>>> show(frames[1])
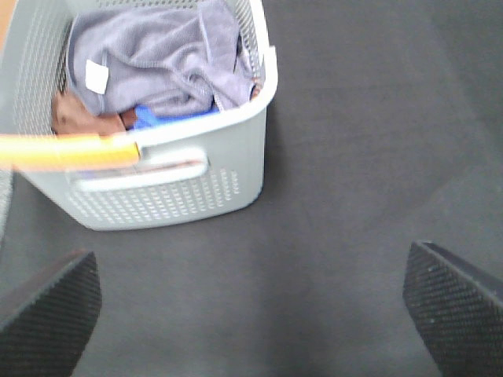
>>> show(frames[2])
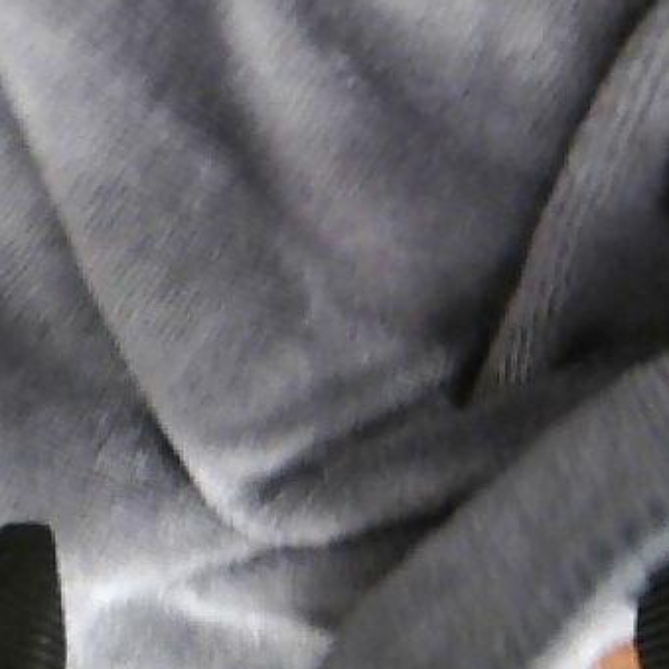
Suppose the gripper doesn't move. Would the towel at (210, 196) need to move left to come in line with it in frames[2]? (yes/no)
No
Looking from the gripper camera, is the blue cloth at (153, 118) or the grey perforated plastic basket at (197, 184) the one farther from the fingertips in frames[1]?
The blue cloth
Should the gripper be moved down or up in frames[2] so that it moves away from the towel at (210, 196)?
Down
